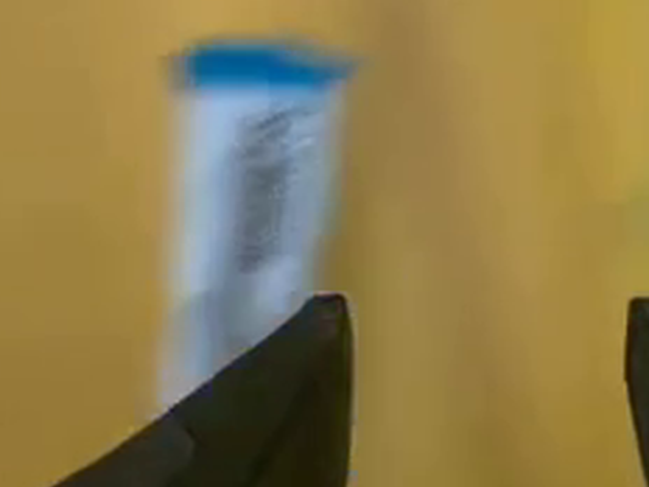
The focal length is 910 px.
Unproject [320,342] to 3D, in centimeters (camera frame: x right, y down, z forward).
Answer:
(0.0, 1.0, 9.2)

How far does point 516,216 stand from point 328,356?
0.360 ft

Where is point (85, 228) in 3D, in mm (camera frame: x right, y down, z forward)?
(-50, -4, 200)

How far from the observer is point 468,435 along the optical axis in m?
0.19

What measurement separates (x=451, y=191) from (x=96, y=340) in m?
0.08

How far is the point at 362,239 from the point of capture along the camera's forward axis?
19.3cm

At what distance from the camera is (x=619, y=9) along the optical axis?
0.19 metres

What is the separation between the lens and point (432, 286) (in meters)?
0.19

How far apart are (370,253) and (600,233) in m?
0.05

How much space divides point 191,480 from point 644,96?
0.502 feet

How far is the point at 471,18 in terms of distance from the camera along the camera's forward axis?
0.637 ft

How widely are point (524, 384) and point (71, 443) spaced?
0.310ft

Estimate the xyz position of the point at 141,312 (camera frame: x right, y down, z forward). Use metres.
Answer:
(-0.038, 0.014, 0.197)

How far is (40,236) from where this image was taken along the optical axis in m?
0.20

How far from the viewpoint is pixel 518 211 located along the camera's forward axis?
0.19 meters

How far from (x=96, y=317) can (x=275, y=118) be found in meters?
0.06

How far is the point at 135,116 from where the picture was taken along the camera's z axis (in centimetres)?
20.0

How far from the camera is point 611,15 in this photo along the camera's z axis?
0.625 feet
